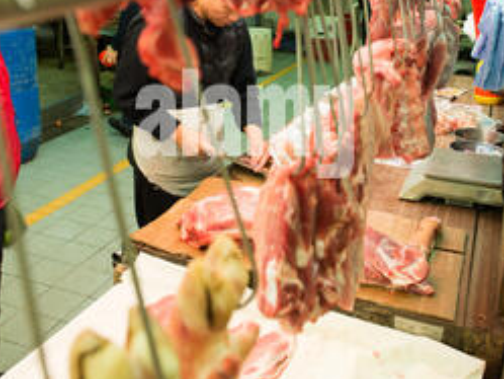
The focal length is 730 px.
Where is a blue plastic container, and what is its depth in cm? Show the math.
Pixel: (23, 88)
Edge pixels: (17, 29), (31, 159)
Apparent size = √((31 - 17)² + (159 - 29)²) = 131 px
Real size ≈ 75.0 cm
Depth = focal length × real size / apparent size = 730 × 75.0 / 131 = 417.9 cm
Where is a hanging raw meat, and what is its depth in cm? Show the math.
Pixel: (314, 213)
Edge pixels: (292, 331), (343, 84)
Apparent size = √((343 - 292)² + (331 - 84)²) = 252 px
Real size ≈ 46.3 cm
Depth = focal length × real size / apparent size = 730 × 46.3 / 252 = 134.1 cm
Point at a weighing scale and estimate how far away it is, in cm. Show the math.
Pixel: (458, 179)
Edge pixels: (403, 183), (502, 179)
Apparent size = √((502 - 403)² + (183 - 179)²) = 99 px
Real size ≈ 32.5 cm
Depth = focal length × real size / apparent size = 730 × 32.5 / 99 = 239.6 cm
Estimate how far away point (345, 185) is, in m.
1.370
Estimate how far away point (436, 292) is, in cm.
188.7
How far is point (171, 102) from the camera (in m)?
2.521
